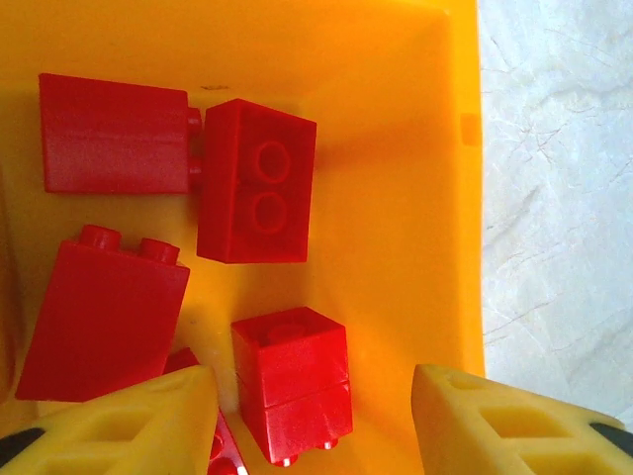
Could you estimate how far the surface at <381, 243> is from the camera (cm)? About 12.1 cm.
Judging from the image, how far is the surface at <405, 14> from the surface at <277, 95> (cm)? About 6.5 cm.
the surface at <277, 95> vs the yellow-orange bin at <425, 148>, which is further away The surface at <277, 95>.
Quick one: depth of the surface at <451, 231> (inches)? About 3.7 in.
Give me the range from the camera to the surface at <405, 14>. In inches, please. About 3.4 in.
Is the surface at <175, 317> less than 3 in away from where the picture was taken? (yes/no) No.
